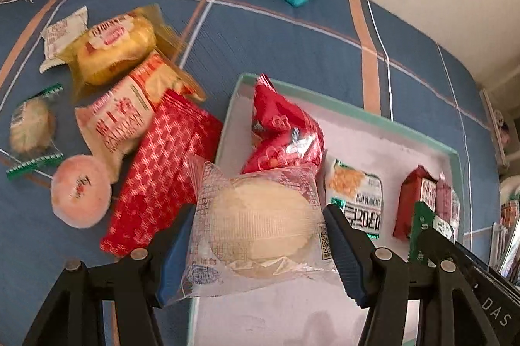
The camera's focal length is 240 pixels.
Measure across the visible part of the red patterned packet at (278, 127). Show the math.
True span ≈ 4.9 cm
Opposite edges: (252, 123), (323, 134)
Apparent span = √((323 − 252)² + (134 − 123)²) = 72 px
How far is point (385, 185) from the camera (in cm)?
21.1
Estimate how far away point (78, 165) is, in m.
0.119
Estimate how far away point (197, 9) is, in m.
0.219
